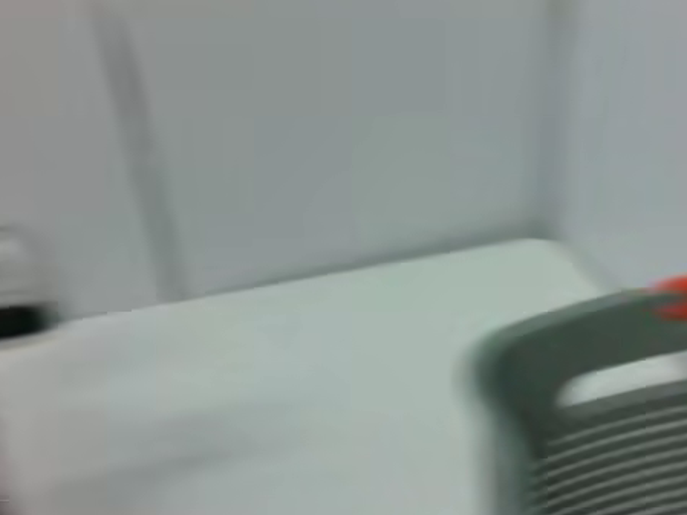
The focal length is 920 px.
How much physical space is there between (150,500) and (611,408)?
29.9cm

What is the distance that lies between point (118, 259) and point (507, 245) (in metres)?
0.341

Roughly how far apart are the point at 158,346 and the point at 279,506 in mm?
201

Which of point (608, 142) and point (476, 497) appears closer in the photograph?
point (476, 497)

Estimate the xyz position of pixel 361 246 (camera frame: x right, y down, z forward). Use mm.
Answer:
(16, -10, 822)

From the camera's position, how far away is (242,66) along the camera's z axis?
27.54 inches

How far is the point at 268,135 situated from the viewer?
2.420 ft

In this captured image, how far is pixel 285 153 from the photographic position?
2.461 ft

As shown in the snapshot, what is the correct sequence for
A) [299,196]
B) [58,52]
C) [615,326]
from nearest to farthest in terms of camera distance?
[615,326], [58,52], [299,196]

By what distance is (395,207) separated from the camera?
808mm

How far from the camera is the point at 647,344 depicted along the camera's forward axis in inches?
18.44

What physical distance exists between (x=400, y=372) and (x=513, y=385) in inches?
9.78

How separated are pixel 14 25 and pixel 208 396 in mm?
289

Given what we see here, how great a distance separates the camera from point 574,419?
47.3cm

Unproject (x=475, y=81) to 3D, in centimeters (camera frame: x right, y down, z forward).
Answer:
(10.7, -14.3, 76.1)

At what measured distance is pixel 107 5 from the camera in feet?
2.131

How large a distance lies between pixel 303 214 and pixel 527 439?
1.209 ft

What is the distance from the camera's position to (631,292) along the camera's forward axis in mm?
463

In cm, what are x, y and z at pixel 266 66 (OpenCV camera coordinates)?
(-5.7, -14.4, 70.5)

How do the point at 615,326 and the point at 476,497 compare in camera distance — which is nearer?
the point at 615,326

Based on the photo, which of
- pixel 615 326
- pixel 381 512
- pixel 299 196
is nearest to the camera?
pixel 615 326

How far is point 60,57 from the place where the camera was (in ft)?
2.171
